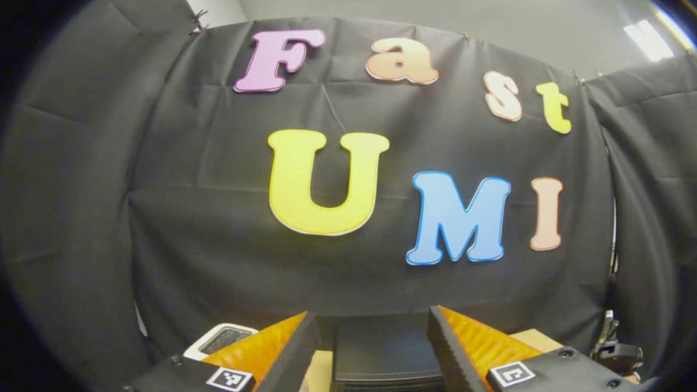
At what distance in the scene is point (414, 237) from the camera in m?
0.709

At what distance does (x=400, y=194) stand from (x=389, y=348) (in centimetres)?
47.3

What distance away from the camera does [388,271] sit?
700 mm

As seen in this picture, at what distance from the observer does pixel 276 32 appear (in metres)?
0.735

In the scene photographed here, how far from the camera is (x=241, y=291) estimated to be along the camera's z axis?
26.15 inches

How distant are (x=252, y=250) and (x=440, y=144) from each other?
677mm

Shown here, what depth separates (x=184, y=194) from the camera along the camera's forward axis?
26.16 inches

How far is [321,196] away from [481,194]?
1.639ft

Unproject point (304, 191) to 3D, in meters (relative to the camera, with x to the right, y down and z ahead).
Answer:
(-0.123, -0.014, 0.698)

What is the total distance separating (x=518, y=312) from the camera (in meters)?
0.714

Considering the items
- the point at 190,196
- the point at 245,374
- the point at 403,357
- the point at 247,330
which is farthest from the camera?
the point at 190,196

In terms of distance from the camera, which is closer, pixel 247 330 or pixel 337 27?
pixel 247 330

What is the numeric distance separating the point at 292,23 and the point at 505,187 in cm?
106.0

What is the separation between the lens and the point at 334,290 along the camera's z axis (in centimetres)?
68.6

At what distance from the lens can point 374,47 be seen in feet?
2.469

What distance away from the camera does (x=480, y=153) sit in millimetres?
739

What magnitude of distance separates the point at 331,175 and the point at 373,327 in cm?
49.1

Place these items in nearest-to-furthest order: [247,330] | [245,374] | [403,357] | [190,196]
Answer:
[245,374]
[403,357]
[247,330]
[190,196]

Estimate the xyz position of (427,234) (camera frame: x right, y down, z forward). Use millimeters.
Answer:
(233, 131, 711)

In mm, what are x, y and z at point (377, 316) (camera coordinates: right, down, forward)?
(80, 404, 666)

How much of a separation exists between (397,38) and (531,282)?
116.5 centimetres

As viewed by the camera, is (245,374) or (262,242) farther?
(262,242)

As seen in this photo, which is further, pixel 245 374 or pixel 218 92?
pixel 218 92
